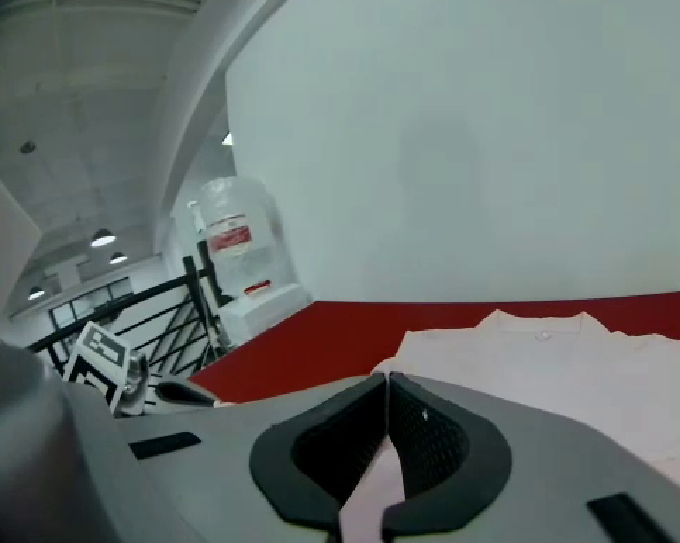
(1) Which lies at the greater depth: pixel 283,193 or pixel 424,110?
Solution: Pixel 283,193.
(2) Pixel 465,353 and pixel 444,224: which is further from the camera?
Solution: Pixel 444,224.
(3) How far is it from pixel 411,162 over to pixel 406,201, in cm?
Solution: ~10.2 cm.
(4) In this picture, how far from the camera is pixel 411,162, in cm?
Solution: ~47.6 cm.
